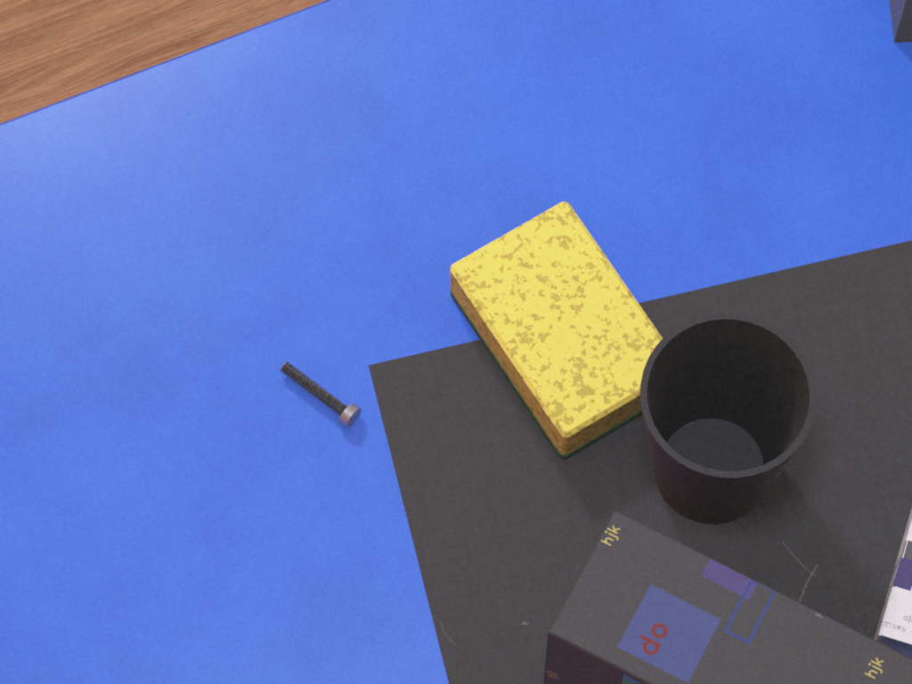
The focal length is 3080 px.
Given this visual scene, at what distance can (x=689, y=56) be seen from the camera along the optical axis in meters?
1.500

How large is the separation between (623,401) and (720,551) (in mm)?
82

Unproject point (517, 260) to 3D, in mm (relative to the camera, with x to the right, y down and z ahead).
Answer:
(29, -38, 1423)

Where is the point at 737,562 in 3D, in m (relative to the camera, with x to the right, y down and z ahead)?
(0.129, 0.101, 1.403)

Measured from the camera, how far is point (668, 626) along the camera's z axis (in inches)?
47.12

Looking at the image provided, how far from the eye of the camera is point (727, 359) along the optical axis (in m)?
1.374

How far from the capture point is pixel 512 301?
141.5cm

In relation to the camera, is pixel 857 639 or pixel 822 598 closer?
pixel 857 639

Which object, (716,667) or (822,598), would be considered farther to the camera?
(822,598)

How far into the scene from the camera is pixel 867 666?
3.906ft

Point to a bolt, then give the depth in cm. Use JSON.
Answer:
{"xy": [323, 395], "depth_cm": 142.6}

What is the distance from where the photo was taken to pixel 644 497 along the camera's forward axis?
1.415m

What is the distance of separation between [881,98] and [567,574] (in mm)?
287

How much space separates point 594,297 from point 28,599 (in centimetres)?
29.3

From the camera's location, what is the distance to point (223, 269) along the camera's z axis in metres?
1.459

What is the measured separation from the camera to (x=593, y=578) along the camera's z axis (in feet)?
3.950

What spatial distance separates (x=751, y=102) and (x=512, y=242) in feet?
0.494
